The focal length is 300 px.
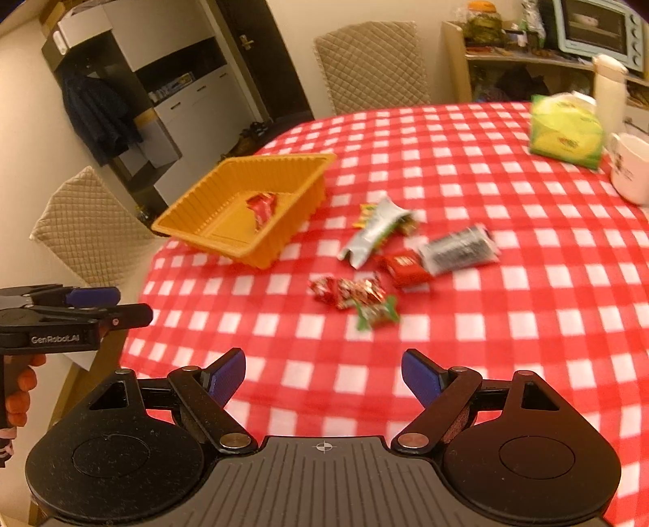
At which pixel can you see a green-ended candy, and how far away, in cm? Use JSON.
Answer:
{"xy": [375, 314], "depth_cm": 28.9}

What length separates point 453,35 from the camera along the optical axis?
732 mm

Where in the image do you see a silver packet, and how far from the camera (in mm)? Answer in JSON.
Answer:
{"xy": [371, 233], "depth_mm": 348}

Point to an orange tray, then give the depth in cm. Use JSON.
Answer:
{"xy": [194, 221], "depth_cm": 51.3}

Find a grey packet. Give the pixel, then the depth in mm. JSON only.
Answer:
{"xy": [458, 249], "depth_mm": 296}

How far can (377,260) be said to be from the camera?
1.097ft

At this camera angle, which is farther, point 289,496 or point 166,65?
point 166,65

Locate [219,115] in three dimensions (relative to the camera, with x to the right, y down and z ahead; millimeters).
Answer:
(-990, -1552, 2430)

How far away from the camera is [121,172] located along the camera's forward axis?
6.213 ft

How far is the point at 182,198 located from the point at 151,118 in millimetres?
1982

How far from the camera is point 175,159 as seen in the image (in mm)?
2075

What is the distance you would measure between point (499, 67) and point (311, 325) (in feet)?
4.680

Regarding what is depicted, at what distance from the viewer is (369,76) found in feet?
3.339

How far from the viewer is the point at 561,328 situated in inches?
8.71

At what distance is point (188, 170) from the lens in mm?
2154

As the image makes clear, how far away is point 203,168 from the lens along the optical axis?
2323 mm

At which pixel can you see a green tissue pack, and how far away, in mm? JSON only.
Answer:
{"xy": [566, 132], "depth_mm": 311}

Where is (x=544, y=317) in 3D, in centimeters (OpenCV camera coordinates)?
(21.3, 3.6, 23.5)

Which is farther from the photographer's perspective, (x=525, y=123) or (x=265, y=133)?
(x=265, y=133)

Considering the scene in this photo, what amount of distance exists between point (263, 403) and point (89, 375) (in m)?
1.963

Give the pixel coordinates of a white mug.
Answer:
[630, 168]

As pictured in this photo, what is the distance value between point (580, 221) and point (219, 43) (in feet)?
11.047

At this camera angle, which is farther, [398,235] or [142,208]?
[142,208]
